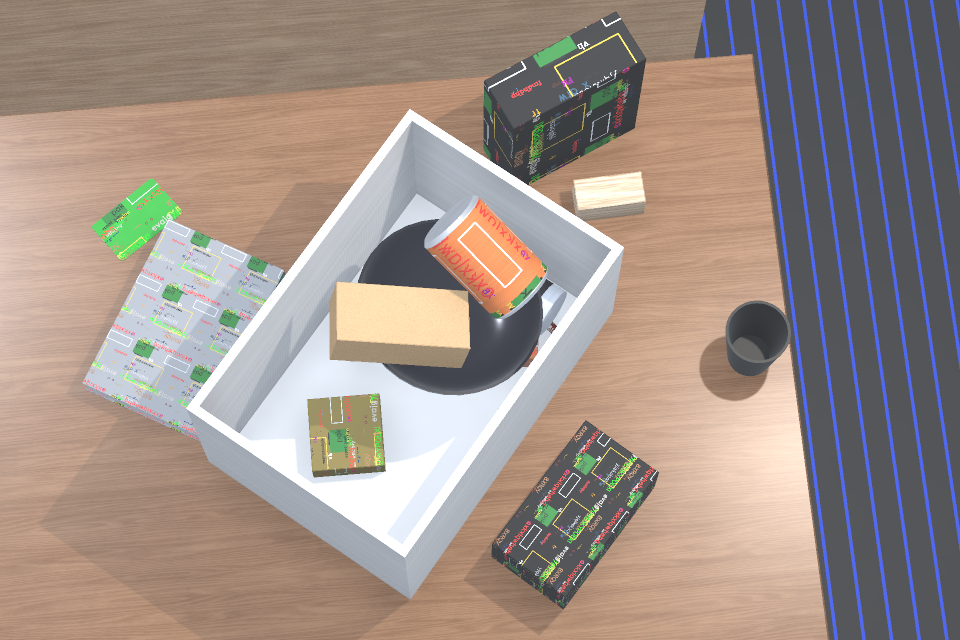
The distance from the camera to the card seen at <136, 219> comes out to 2.73 m.
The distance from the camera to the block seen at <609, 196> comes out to 2.70 m.
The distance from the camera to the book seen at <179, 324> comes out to 2.67 m.
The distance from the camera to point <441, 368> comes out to 2.58 m.
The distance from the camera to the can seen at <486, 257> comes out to 2.48 m.
